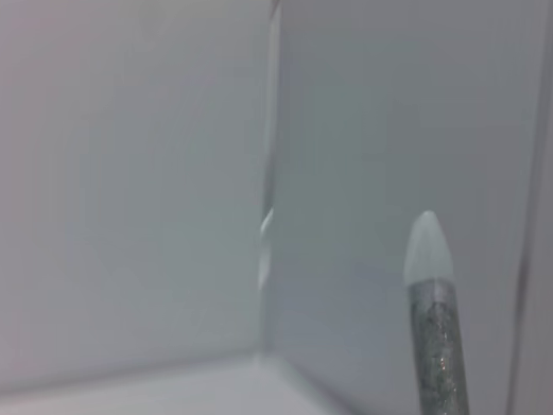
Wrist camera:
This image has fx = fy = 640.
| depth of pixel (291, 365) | 808 mm. |
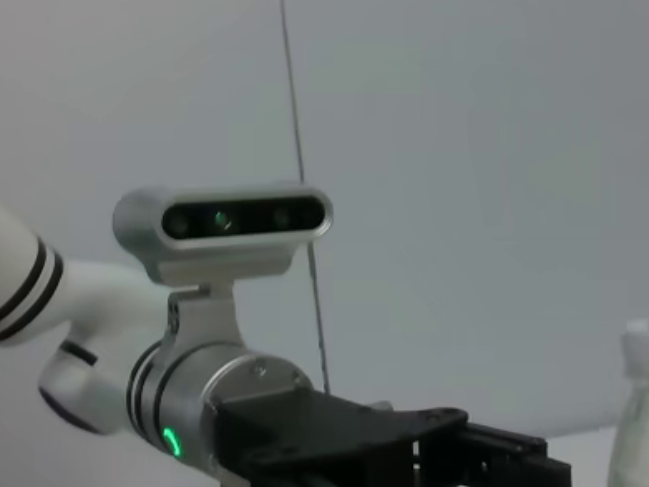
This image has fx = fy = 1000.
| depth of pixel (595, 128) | 876 mm. |
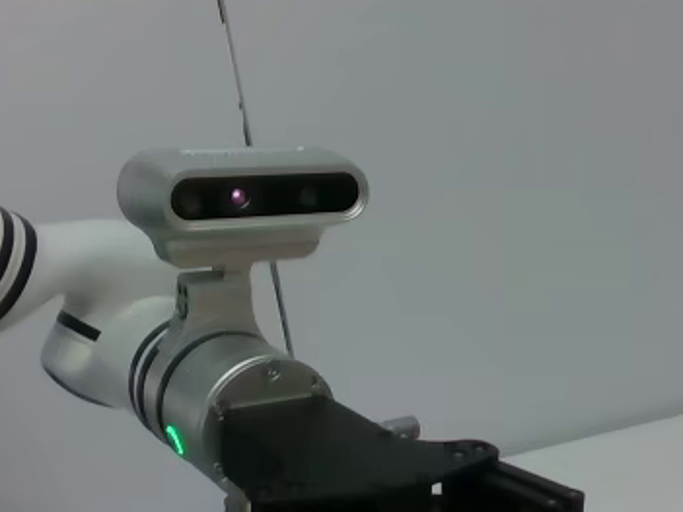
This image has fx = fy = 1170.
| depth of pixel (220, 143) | 842 mm. |
